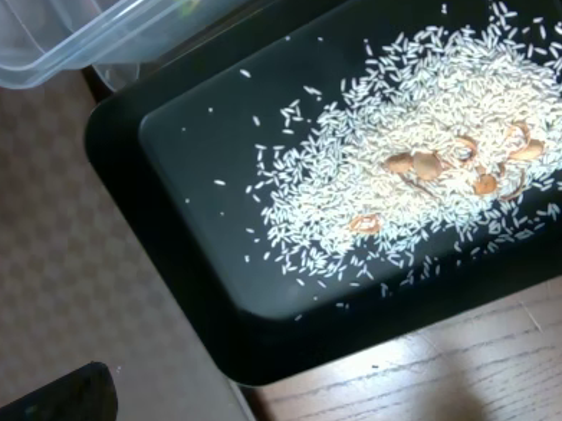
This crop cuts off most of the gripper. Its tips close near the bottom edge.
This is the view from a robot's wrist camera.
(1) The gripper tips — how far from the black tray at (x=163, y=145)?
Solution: The gap from the gripper tips to the black tray at (x=163, y=145) is around 236 mm.
